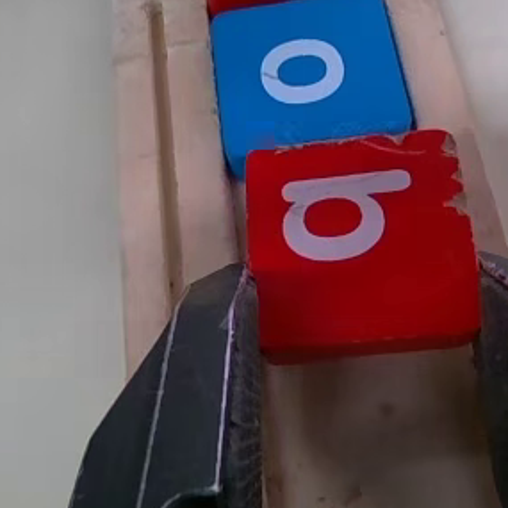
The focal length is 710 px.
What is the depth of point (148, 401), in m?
0.067
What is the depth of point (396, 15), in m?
0.127
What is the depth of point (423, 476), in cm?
9.4
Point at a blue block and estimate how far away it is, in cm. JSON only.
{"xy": [309, 70], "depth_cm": 12.0}
